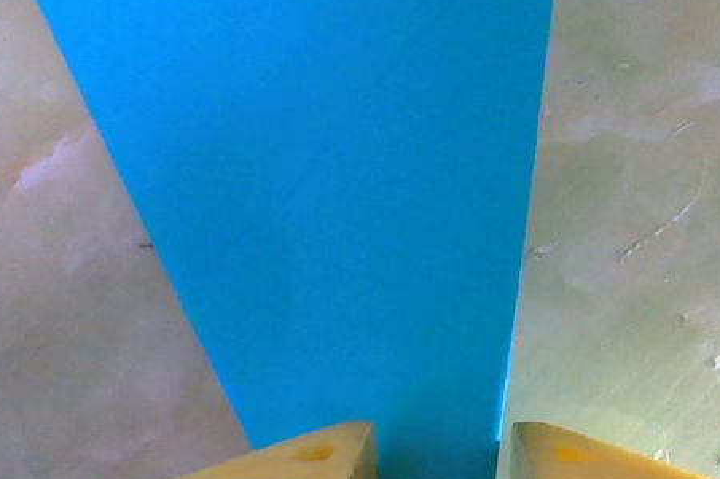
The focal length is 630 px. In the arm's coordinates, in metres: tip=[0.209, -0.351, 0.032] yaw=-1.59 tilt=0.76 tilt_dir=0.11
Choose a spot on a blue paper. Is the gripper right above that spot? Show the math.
Blue paper: at (324, 124)
Where the gripper would land: (442, 414)
Gap right in the picture ≈ -0.019 m
Gap up in the picture ≈ 0.046 m
Picture right, in the arm's axes = (cos(yaw), sin(yaw)) = (cos(-1.59), sin(-1.59)) = (-0.019, -1.000)
Picture up, in the arm's axes = (-sin(yaw), cos(yaw)) = (1.000, -0.019)
Move = gap right × picture right + gap up × picture up = -0.019 × (-0.019, -1.000) + 0.046 × (1.000, -0.019) = (0.046, 0.018) m
Goal = tip + move = (0.209, -0.351) + (0.046, 0.018) = (0.255, -0.333) m
Length of the move = √(0.046² + 0.018²) = 0.049 m
Lined up (within 0.02 m)? 0.049 ≥ 0.02, so no
